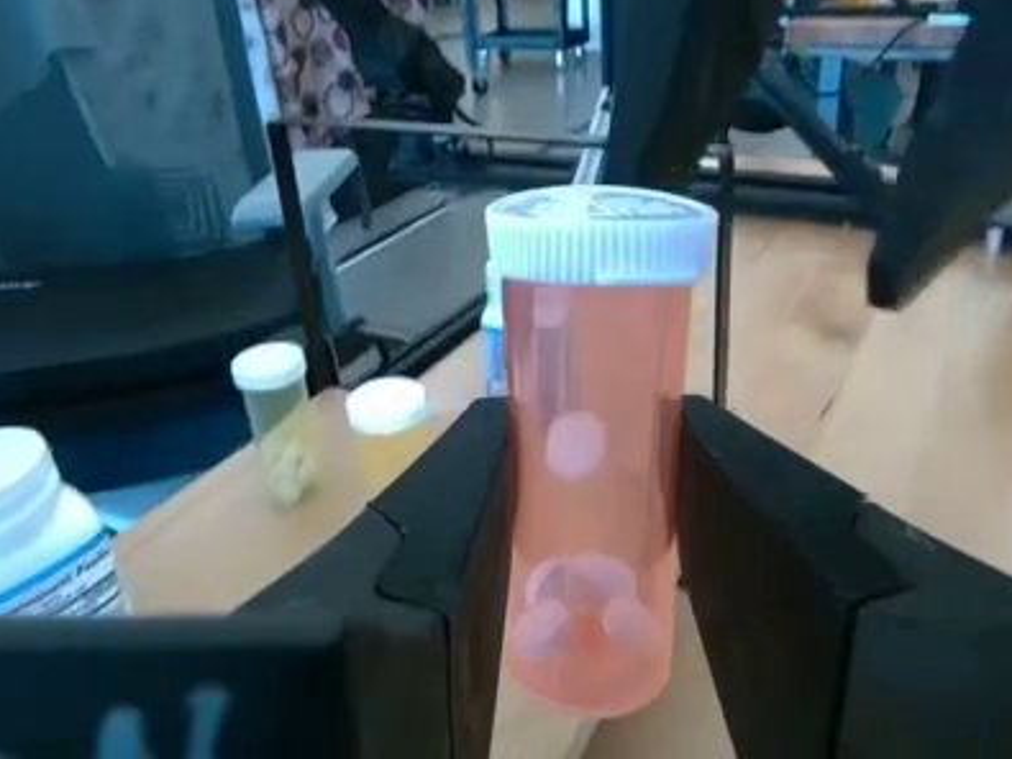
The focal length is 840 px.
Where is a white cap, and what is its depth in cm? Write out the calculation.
Position in the image: (575, 234)
Edges: (488, 235), (713, 235)
Size in the image = 713 − 488 = 225 px
Physical size ≈ 2.5 cm
Depth = focal length × physical size ÷ size in the image = 840 × 2.5 ÷ 225 = 9.3 cm
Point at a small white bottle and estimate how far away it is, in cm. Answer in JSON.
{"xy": [1, 552], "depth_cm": 21.4}
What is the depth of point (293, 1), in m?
2.695
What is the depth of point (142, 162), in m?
1.274
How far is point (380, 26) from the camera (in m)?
0.833
